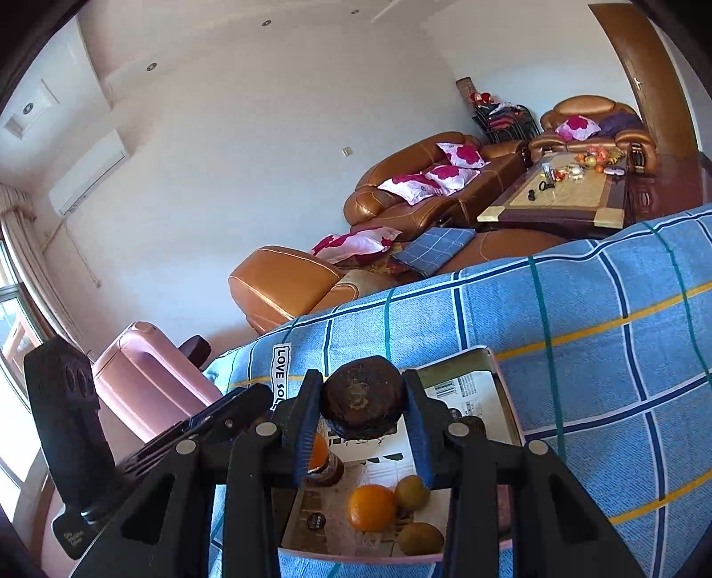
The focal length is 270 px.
- the depth at the dark brown round fruit near [363, 396]? Answer in a sentence.
- That's 10.2 cm.
- Find the real distance, not the image one, between the dark brown round fruit near [363, 396] and the point at [222, 475]. Tell me briefly.
- Looks like 6.0 cm.
- For the point at [354, 399] and the point at [197, 373], whose distance to the camera is larger? Answer in a sentence.
- The point at [197, 373], it's more distant.
- How far away from the viewer does the point at [402, 125] sit? Tell me briefly.
- Close to 253.9 cm.
- How far does the camera sit from the point at [370, 276]? Answer in a sentence.
- It's 100.6 cm away.
